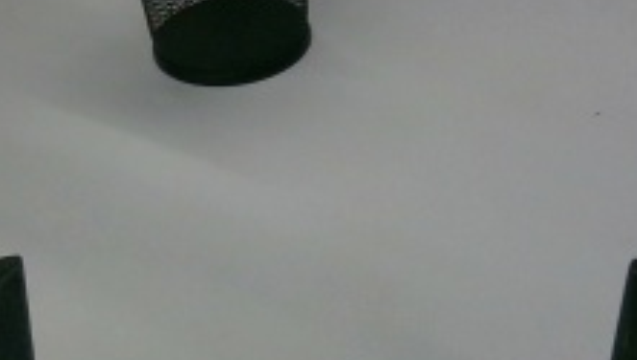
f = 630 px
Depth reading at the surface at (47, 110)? 29.7 centimeters
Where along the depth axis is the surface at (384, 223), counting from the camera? 23.6 centimeters
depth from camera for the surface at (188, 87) 30.6 centimeters
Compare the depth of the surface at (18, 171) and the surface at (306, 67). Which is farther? the surface at (306, 67)
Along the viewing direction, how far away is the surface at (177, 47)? 29.8 centimeters
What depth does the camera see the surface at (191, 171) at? 26.0 centimeters
